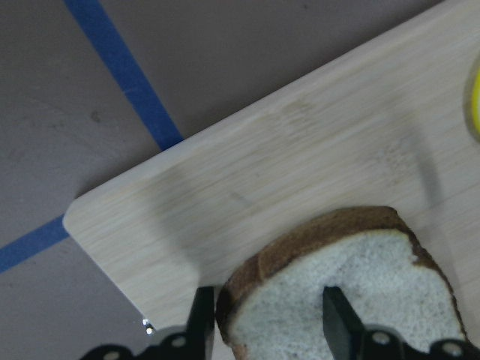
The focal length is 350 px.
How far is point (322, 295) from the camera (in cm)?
14.5
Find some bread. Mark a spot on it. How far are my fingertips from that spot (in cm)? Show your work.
Where the fingertips would meet: at (267, 305), depth ~ 16.0 cm
Bread: at (361, 250), depth ~ 13.6 cm
Forward = object depth - fingertip depth = 13.6 - 16.0 = -2.4 cm
Right of the fingertips ~ 3.5 cm
Down from the fingertips ~ -3.0 cm
Distance = sqrt(forward**2 + right**2 + down**2) = sqrt((-2.4)**2 + 3.5**2 + (-3.0)**2) = 5.2 cm
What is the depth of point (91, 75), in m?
0.12
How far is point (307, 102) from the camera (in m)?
0.12
